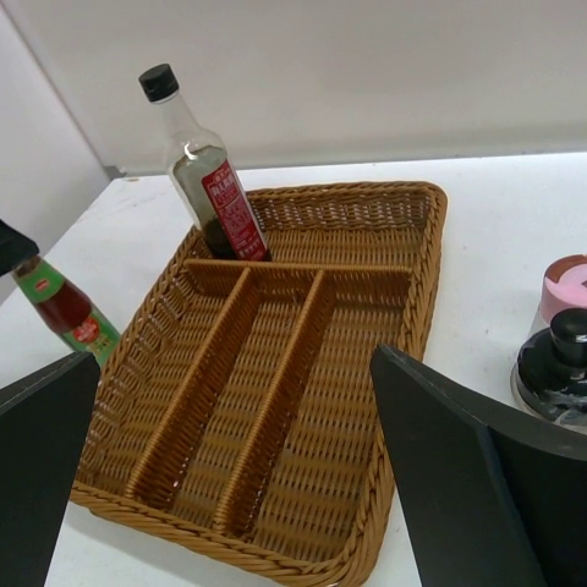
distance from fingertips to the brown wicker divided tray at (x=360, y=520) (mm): 197
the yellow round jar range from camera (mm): can't see any yellow round jar
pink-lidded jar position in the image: (x=585, y=290)
